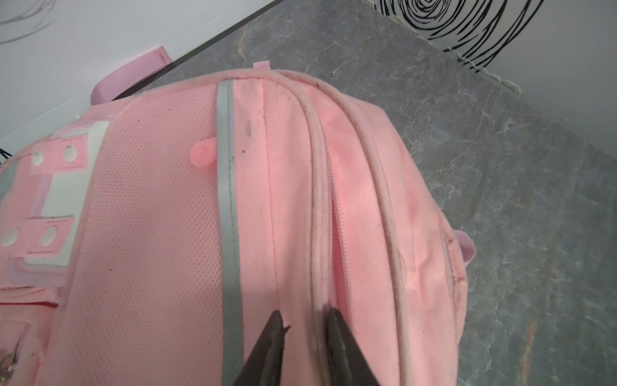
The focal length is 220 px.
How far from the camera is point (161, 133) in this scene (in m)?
0.138

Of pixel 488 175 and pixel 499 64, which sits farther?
pixel 499 64

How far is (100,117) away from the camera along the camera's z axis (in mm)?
170

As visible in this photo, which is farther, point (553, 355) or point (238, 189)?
point (553, 355)

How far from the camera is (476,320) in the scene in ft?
0.690

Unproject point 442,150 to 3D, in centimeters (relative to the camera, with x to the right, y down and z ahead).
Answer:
(17.4, -5.5, 27.7)

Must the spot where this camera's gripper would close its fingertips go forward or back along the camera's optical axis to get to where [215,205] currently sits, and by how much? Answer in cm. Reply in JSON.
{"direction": "forward", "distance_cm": 2.0}

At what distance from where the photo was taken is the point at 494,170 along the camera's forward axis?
26.5 cm

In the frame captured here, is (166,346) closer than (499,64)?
Yes

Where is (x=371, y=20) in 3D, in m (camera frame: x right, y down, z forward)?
(0.112, -0.281, 0.367)

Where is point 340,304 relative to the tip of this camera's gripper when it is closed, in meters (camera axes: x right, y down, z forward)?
(0.016, -0.005, 0.005)

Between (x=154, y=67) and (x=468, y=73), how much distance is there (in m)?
0.492

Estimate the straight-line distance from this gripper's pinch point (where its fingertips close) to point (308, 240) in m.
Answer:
0.032

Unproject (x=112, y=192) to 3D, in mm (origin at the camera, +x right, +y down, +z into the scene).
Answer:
(-124, -2, 137)

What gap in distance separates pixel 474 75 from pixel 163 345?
45.3 cm

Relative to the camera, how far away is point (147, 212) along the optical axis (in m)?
0.129

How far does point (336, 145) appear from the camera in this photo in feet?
0.393

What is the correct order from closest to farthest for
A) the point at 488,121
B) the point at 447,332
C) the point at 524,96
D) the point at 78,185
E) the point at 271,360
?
1. the point at 271,360
2. the point at 447,332
3. the point at 78,185
4. the point at 488,121
5. the point at 524,96

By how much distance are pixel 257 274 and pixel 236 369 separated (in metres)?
0.038

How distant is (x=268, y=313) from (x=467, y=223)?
0.817 feet

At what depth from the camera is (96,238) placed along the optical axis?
0.132m

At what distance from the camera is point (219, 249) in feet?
0.354

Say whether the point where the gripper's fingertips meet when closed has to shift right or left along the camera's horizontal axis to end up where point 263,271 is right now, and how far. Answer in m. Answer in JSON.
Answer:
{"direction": "left", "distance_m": 0.019}

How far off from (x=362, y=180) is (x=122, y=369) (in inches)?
6.01

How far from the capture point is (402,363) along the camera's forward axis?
3.96 inches

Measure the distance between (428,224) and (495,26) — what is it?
368mm

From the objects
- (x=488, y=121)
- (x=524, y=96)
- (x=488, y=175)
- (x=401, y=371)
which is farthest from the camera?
(x=524, y=96)
